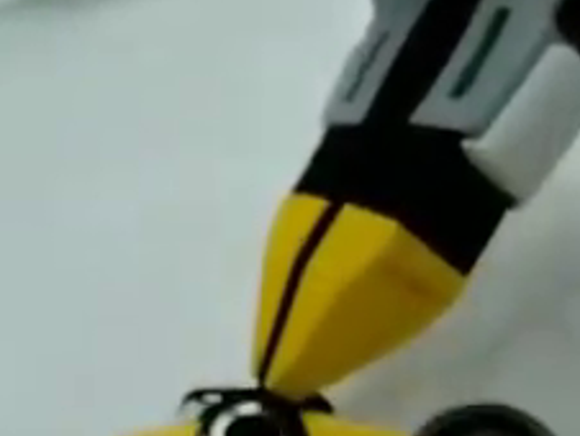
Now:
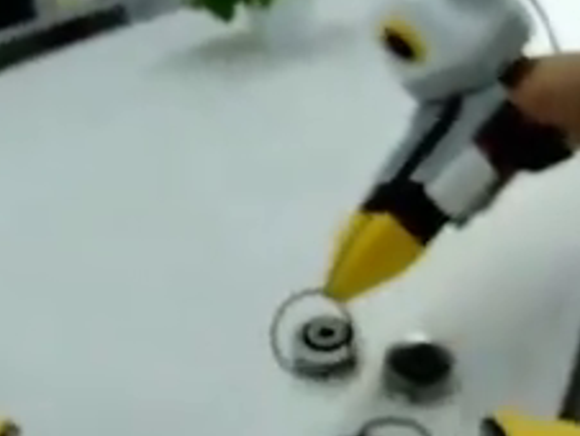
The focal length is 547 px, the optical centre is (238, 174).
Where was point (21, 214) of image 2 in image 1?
out of view
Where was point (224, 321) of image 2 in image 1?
[37, 397]
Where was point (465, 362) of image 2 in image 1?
[544, 430]
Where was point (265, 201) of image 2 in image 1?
[110, 156]
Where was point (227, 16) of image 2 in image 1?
out of view
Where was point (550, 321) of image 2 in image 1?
out of view
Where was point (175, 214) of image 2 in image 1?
out of view
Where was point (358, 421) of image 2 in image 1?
out of view
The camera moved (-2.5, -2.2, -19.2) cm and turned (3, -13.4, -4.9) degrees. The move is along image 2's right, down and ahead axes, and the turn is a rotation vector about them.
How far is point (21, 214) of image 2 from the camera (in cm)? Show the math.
In image 1: out of view, so can't triangulate
Depth by eye ≈ 53.8 cm
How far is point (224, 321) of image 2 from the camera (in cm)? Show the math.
In image 1: (37, 397)
Lens distortion: too large to triangulate
Depth by eye ≈ 36.2 cm
